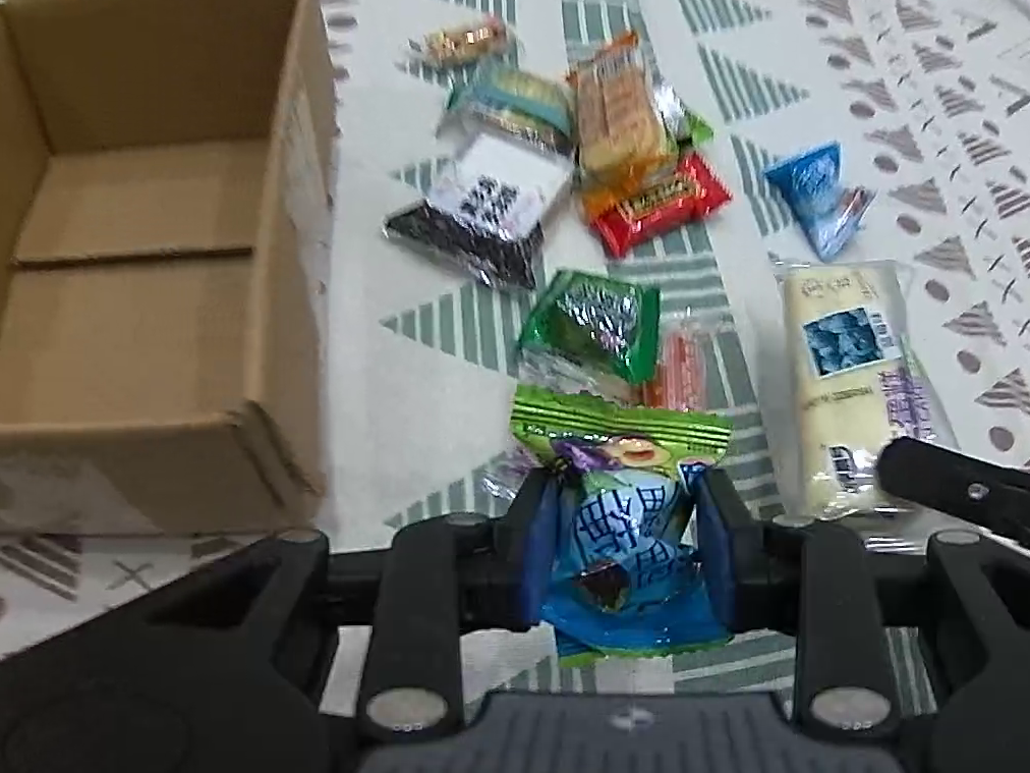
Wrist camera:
To decrease the gap between the green packet at (592, 320) and the blue triangular packet at (816, 192) by moving only the green packet at (592, 320), do I sweep it right or left in the image?
Right.
With a dark bar growing down from the image's top, would the blue triangular packet at (816, 192) stay uncovered longer than the green packet at (592, 320)?
No.
Looking from the camera, where would a wedge on the blue triangular packet at (816, 192) stop it from drifting sideways into the green packet at (592, 320), left or right?
Left.
